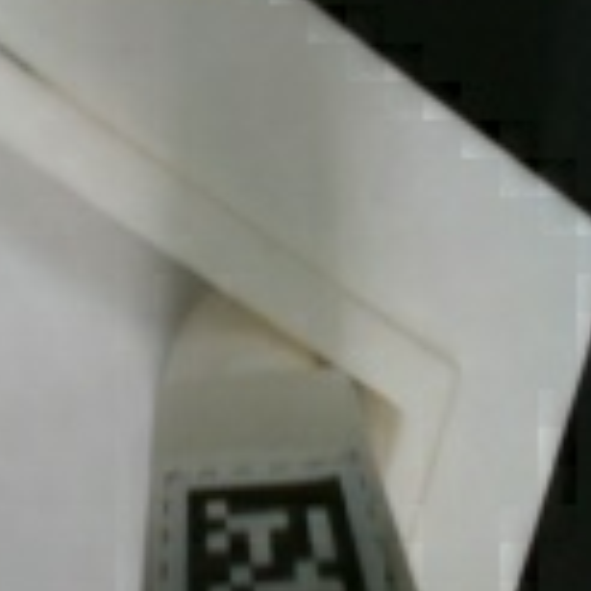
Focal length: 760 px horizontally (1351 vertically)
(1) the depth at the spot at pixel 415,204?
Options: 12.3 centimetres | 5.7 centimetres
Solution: 12.3 centimetres
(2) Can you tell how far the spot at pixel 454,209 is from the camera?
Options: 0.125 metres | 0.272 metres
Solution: 0.125 metres
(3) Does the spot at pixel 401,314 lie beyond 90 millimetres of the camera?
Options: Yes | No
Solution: Yes
